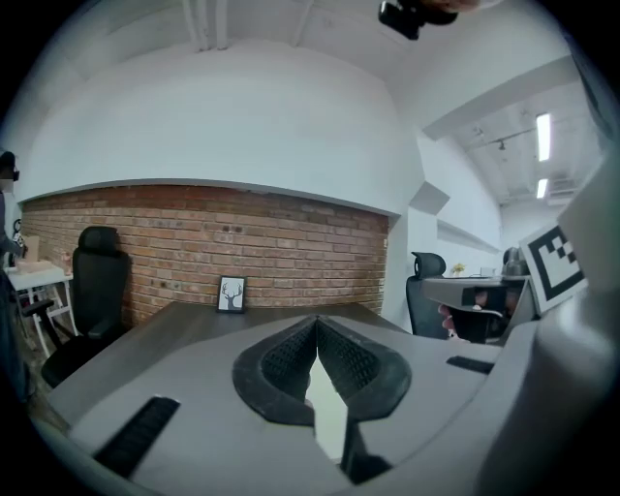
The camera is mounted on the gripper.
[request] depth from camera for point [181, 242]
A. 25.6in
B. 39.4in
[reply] A.
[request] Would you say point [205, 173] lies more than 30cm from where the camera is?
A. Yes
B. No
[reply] A.
